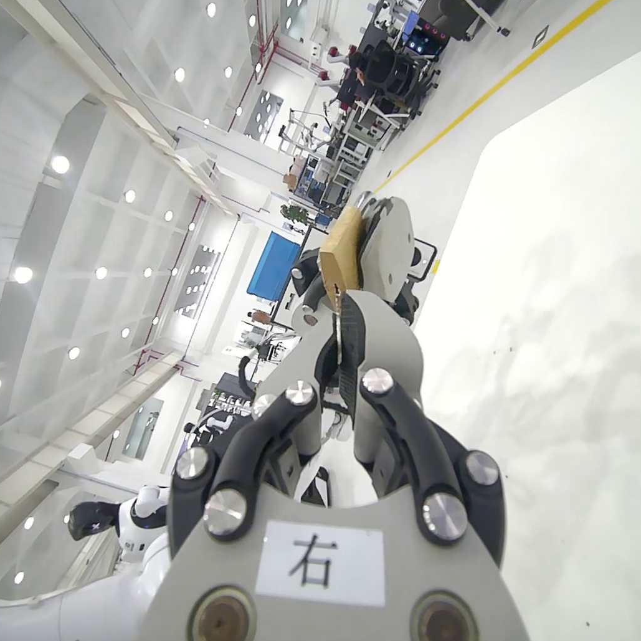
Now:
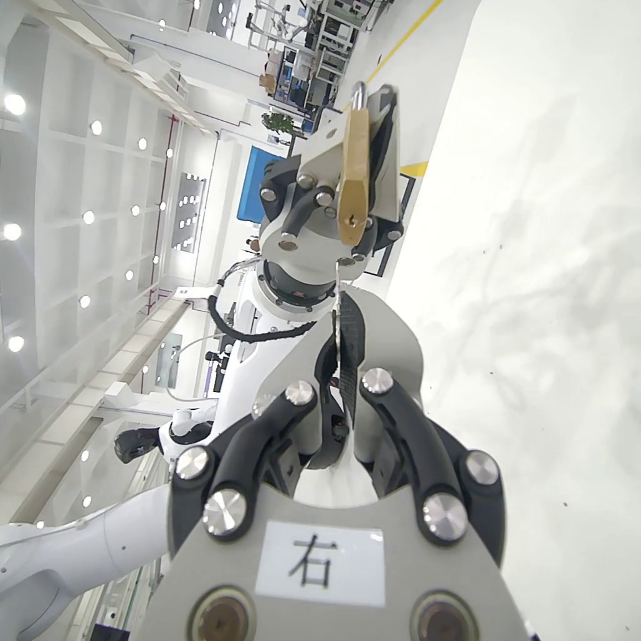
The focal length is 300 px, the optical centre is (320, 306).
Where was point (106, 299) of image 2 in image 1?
[95, 354]
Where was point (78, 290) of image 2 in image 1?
[71, 341]
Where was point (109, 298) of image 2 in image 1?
[99, 353]
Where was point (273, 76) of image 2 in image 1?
[295, 176]
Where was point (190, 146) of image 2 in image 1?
[212, 223]
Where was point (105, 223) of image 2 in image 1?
[115, 280]
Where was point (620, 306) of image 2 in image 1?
[624, 412]
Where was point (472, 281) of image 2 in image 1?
[480, 377]
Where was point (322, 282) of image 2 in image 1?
hidden
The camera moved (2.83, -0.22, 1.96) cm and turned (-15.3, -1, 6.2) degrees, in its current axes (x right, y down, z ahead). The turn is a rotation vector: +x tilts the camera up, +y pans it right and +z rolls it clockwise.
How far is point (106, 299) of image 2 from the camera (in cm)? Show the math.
Match in image 1: (95, 354)
Lens distortion: too large to triangulate
Depth ≈ 487.5 cm
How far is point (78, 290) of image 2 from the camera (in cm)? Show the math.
Match in image 1: (71, 341)
Lens distortion: too large to triangulate
Depth ≈ 417.7 cm
